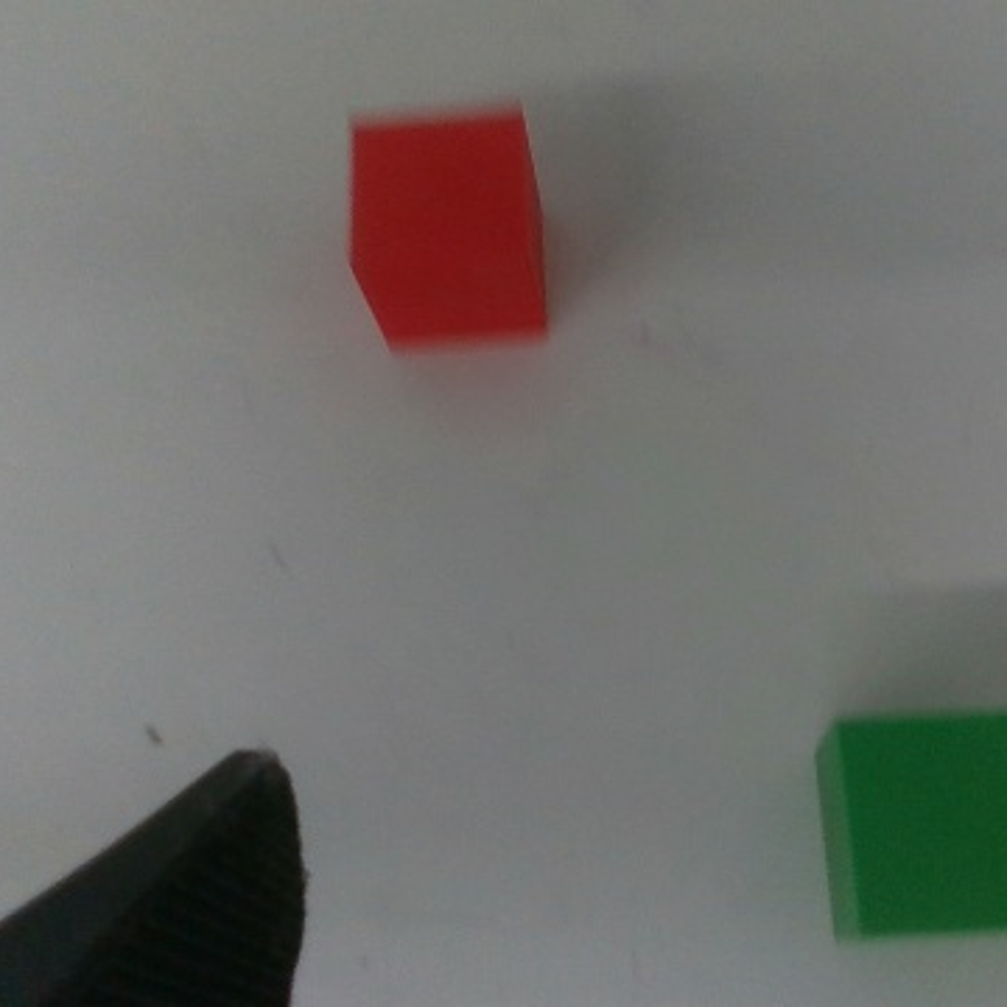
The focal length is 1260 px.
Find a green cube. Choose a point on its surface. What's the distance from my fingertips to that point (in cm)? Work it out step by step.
Where the fingertips would meet: pixel (672, 851), depth: about 11.9 cm
Green cube: pixel (938, 784), depth: about 27.8 cm
Ahead = object depth - fingertip depth = 27.8 - 11.9 = 15.9 cm
Right of the fingertips: about 6.8 cm
Down from the fingertips: about 2.8 cm
Straight-line distance = sqrt(ahead^2 + right^2 + down^2) = sqrt(15.9^2 + 6.8^2 + 2.8^2) = 17.5 cm
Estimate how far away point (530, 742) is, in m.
0.340
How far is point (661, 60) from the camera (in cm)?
42.4
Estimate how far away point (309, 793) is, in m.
0.339
